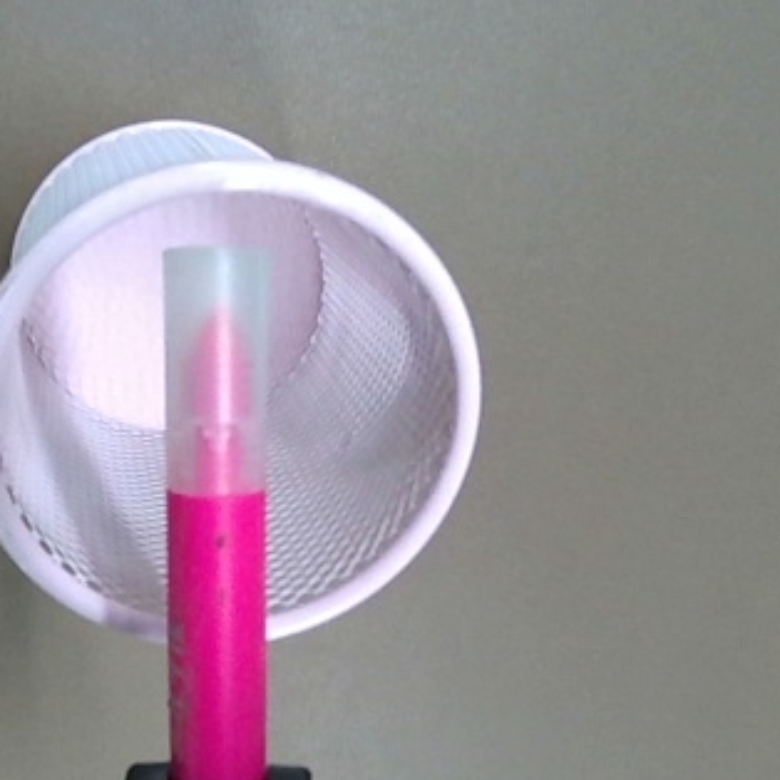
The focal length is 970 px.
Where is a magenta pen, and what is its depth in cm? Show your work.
Position in the image: (214, 674)
Opposite edges: (170, 658), (267, 657)
Size in pixels = √((267 - 170)² + (658 - 657)²) = 97 px
Physical size ≈ 1.5 cm
Distance = focal length · physical size / size in pixels = 970 · 1.5 / 97 = 15.0 cm
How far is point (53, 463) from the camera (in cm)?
20.8
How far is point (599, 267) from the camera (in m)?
0.28
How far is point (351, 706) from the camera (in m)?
0.33
